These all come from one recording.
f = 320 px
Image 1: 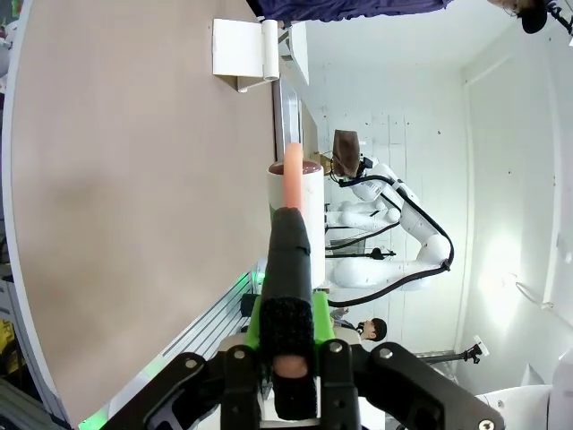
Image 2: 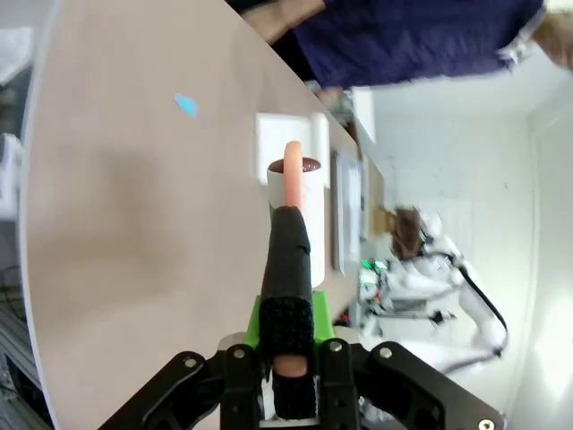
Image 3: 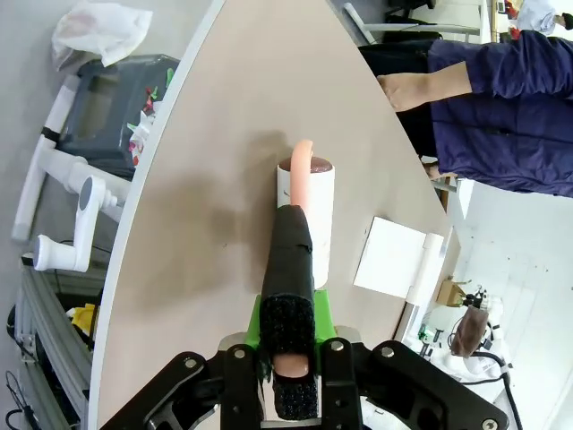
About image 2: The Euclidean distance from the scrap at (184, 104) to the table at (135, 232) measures 6.0 in.
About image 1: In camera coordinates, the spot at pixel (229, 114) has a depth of 21.4 in.
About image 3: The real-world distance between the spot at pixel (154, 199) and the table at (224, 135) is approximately 2.4 in.
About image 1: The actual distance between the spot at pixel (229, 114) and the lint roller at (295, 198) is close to 16.1 in.
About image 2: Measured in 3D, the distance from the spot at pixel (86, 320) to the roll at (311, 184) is 8.1 in.
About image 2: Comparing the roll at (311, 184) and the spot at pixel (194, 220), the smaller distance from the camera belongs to the roll at (311, 184).
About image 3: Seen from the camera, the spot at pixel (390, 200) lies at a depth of 19.3 in.
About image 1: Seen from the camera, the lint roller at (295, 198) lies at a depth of 7.9 in.
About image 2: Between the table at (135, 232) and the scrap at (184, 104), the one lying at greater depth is the scrap.
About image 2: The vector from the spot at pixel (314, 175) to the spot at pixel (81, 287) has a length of 7.8 in.
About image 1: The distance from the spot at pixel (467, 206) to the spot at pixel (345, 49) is 100.2 in.
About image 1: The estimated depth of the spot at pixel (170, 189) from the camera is 14.1 in.
